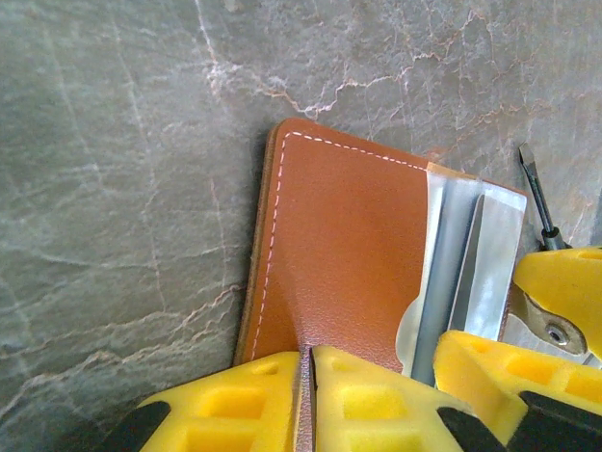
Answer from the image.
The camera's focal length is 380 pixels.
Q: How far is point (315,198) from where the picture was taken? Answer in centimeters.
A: Close to 9.0 cm.
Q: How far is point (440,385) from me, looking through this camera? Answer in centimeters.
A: I'd estimate 11.9 cm.
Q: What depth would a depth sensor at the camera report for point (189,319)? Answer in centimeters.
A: It's roughly 7.7 cm from the lens.
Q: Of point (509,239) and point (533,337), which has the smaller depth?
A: The nearer one is point (509,239).
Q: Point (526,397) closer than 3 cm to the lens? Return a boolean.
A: false
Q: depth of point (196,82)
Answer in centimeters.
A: I'd say 7.0 cm.
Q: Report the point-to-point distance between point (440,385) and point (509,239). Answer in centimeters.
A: Around 7.6 cm.
